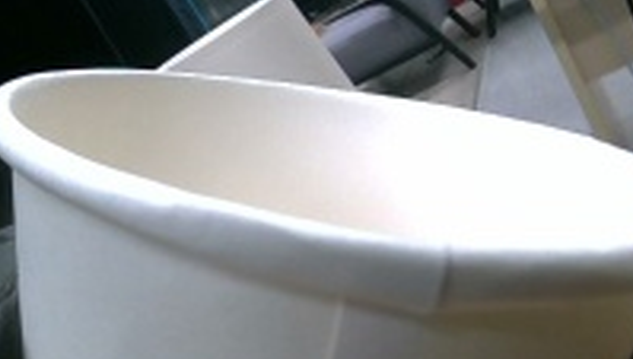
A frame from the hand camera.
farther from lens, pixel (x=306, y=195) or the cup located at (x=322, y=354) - pixel (x=306, y=195)
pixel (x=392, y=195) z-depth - 11.2 cm
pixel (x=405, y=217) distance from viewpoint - 11.0 cm
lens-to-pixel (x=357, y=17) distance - 343.1 cm
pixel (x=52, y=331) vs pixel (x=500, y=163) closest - pixel (x=52, y=331)
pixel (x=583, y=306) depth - 5.4 cm
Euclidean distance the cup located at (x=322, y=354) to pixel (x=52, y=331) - 2.6 cm
